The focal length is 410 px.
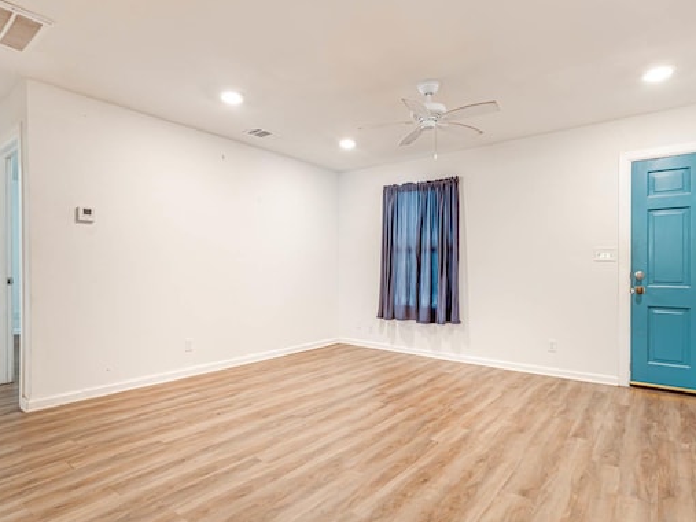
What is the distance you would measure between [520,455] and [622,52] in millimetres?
2862

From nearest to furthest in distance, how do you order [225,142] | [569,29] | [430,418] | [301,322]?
[569,29], [430,418], [225,142], [301,322]

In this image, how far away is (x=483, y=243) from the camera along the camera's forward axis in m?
5.13

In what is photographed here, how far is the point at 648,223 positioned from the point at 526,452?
2.82m

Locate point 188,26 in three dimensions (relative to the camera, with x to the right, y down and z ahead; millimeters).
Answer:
(-1017, -1494, 2661)

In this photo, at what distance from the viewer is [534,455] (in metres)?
2.61

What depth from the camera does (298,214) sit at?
588 cm

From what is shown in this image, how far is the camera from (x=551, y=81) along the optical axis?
11.1 feet

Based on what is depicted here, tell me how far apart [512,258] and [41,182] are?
15.8ft

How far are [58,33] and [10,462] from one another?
8.99 ft

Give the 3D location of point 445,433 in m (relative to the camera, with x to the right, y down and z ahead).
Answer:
(0.71, 1.25, 2.96)

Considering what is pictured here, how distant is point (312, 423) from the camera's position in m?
3.12

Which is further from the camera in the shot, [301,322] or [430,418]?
[301,322]

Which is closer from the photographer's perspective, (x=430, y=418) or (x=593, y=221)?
(x=430, y=418)

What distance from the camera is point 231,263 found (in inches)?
195

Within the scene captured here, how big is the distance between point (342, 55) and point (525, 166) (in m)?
2.83

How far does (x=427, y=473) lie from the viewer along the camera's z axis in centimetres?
237

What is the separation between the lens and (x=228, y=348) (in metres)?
4.88

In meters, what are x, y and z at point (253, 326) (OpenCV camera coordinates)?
(-1.20, 0.83, 5.20)

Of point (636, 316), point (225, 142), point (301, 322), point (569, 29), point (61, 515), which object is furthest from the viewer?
point (301, 322)

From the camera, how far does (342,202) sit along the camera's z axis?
6.54 m

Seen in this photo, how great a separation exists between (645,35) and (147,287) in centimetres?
457

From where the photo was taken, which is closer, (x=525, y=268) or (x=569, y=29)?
(x=569, y=29)
